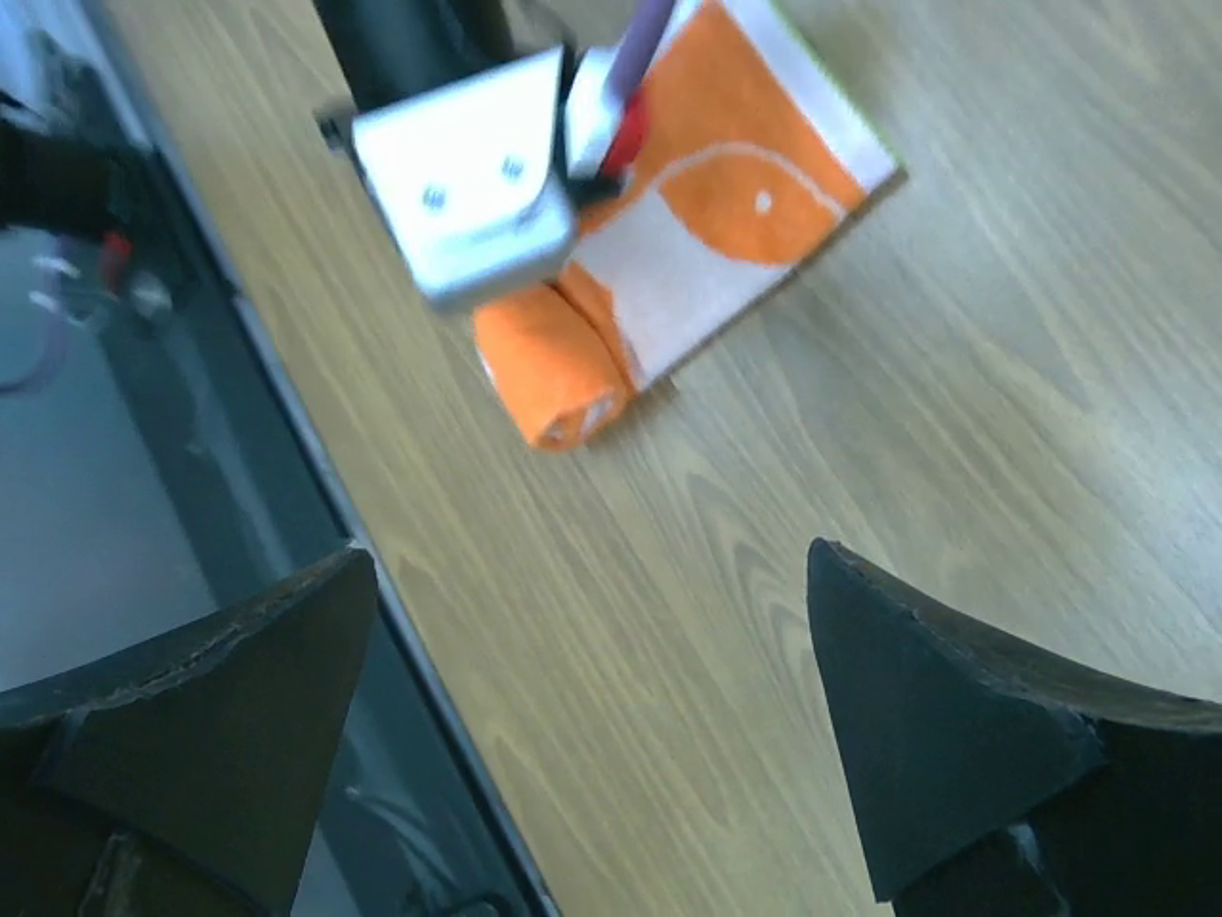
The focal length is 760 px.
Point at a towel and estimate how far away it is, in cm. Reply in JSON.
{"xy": [757, 161], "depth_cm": 29.6}
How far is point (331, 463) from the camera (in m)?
0.43
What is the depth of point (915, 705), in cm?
9.5
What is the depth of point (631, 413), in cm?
33.7
